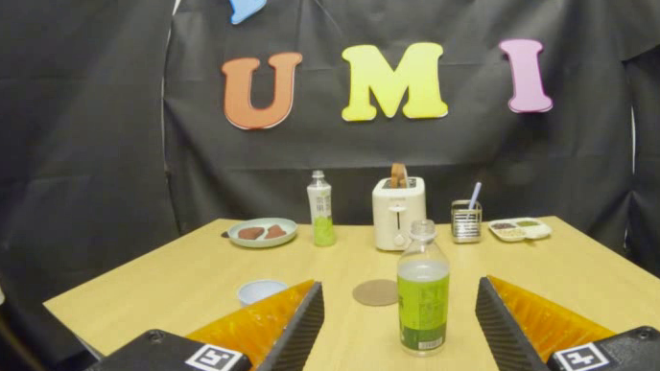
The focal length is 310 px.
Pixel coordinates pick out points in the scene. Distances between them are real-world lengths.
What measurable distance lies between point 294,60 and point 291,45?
0.254 feet

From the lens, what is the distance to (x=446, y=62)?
2.883 ft

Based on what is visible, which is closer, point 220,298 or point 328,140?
point 220,298

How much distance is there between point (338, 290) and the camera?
1.739 ft

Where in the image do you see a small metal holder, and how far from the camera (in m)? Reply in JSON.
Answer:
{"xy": [465, 221], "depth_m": 0.677}

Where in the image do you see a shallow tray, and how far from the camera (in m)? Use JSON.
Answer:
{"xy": [519, 229], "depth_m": 0.661}

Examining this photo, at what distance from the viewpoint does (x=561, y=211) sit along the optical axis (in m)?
0.81

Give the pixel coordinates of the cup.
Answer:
[259, 290]

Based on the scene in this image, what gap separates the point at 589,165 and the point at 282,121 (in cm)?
106.5

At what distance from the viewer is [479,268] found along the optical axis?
533 millimetres

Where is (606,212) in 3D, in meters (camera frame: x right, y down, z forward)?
(0.932, 0.138, 0.745)

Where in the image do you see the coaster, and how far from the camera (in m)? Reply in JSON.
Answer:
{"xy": [376, 292], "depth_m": 0.505}

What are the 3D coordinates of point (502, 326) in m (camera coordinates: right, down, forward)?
(0.065, 0.069, 0.100)

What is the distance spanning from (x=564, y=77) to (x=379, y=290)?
964mm

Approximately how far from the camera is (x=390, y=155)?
0.95 m

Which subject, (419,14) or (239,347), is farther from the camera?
(419,14)

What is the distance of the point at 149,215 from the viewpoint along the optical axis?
3.469 feet

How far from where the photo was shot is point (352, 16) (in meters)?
0.94

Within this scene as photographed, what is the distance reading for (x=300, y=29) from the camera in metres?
0.99

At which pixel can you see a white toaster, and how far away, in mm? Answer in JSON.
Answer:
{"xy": [398, 213], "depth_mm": 672}

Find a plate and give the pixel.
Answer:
[262, 233]

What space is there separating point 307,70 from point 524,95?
0.74 m

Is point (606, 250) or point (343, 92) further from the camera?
point (343, 92)
